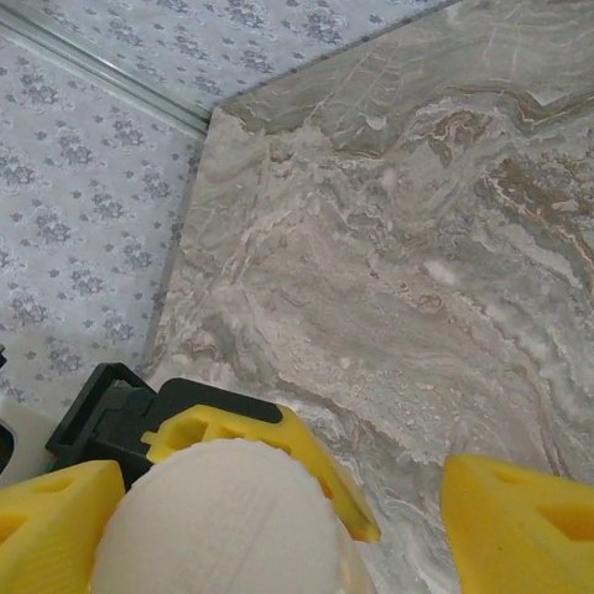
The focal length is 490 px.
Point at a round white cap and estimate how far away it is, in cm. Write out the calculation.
Position in the image: (230, 516)
Edges: (113, 516), (334, 516)
Apparent size = 334 − 113 = 221 px
Real size ≈ 3.9 cm
Distance from the camera = focal length × real size ÷ apparent size = 490 × 3.9 ÷ 221 = 8.6 cm
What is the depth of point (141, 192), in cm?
74.9
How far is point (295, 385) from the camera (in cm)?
46.9
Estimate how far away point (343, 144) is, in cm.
50.3
